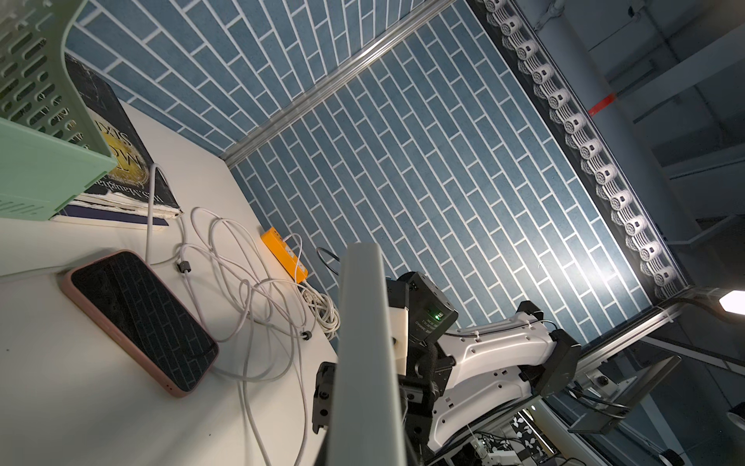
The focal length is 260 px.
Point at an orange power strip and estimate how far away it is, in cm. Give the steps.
Location: (278, 246)
Edges: (266, 231), (304, 279)
Span in pixels = √((304 - 266)² + (279 - 231)²) = 61 px
True span ≈ 15.3 cm
Distance from the camera = focal length · true span / span in pixels = 260 · 15.3 / 61 = 65.2 cm
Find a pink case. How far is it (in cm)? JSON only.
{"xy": [73, 293], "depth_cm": 21.7}
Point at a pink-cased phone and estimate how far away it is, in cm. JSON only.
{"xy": [115, 287], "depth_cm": 24.5}
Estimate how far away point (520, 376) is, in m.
0.418
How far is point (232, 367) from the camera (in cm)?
33.8
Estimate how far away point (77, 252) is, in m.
0.244
